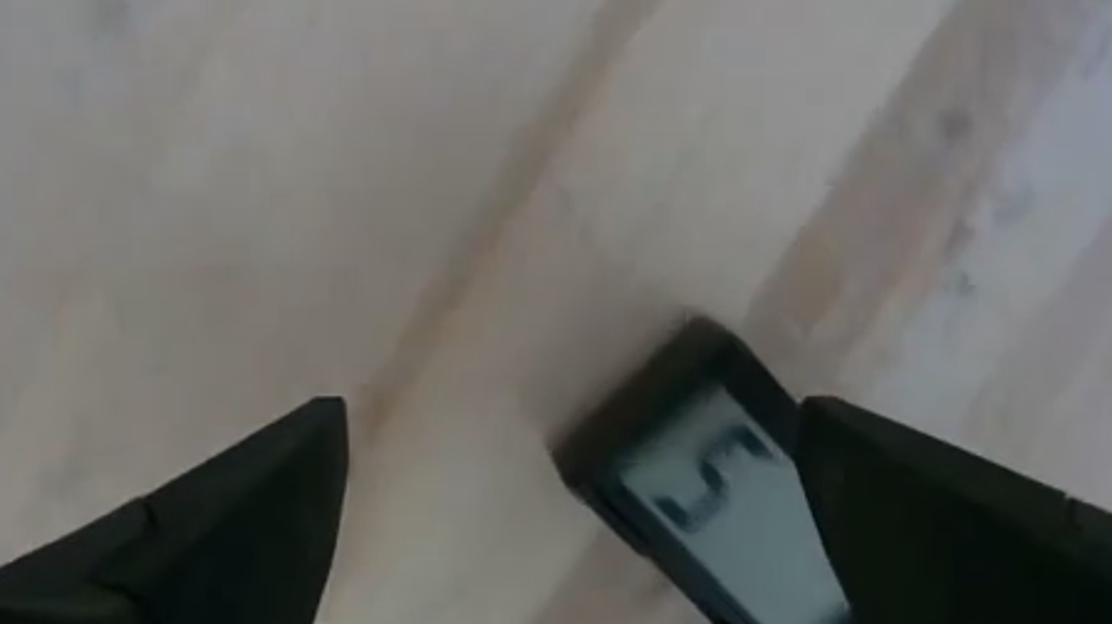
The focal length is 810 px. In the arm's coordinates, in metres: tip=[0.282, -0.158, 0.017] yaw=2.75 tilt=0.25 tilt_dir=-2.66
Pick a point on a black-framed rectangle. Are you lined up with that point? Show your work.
Black-framed rectangle: pixel (714, 511)
Spot straight below the gripper: (533, 376)
Offset right in the picture ≈ 0.026 m
Offset up in the picture ≈ -0.019 m
Picture right, in the arm's axes = (cos(yaw), sin(yaw)) = (cos(2.75), sin(2.75)) = (-0.924, 0.382)
Picture up, in the arm's axes = (-sin(yaw), cos(yaw)) = (-0.382, -0.924)
Move = offset right × picture right + offset up × picture up = 0.026 × (-0.924, 0.382) + (-0.019) × (-0.382, -0.924) = (-0.017, 0.027) m
Target = tip + move = (0.282, -0.158) + (-0.017, 0.027) = (0.265, -0.131) m
Distance to move = √((-0.017)² + 0.027²) = 0.032 m
Lined up (within 0.02 m)? 0.032 ≥ 0.02, so no
